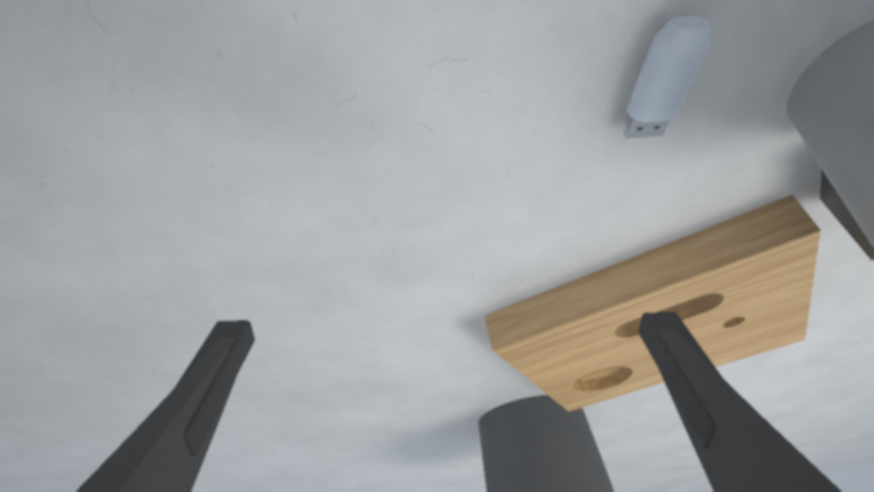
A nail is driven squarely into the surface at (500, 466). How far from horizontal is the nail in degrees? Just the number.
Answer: 3
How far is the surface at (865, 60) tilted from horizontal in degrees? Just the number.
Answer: 84
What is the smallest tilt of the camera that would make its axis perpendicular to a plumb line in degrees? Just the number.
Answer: 38
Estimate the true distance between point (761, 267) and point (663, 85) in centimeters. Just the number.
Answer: 13
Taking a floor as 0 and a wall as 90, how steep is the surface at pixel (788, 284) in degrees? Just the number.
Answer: 0
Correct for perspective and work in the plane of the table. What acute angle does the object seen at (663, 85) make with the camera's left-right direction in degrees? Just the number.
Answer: 89
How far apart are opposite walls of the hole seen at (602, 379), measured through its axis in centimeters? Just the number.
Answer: 4
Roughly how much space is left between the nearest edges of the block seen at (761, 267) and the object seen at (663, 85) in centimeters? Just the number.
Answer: 8
